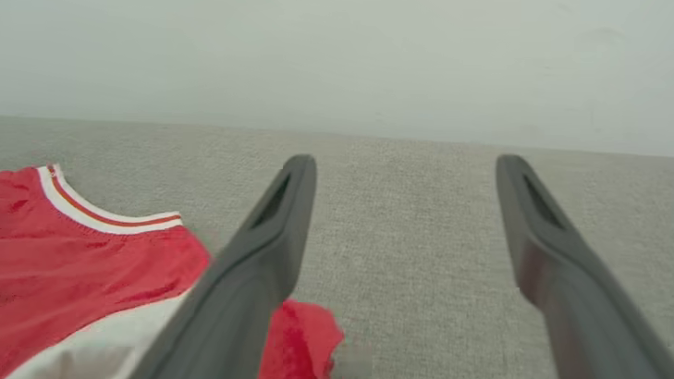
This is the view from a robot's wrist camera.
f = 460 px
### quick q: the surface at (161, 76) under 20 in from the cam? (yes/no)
no

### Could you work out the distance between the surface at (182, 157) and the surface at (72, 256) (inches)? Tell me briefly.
Best guess: 5.2 in.

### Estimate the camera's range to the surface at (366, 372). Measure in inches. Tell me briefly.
Around 8.3 in.

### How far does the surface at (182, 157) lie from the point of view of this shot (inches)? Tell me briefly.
15.8 in, roughly.

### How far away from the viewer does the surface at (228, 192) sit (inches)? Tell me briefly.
Maybe 13.5 in.

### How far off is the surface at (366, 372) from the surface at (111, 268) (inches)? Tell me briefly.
approx 6.4 in

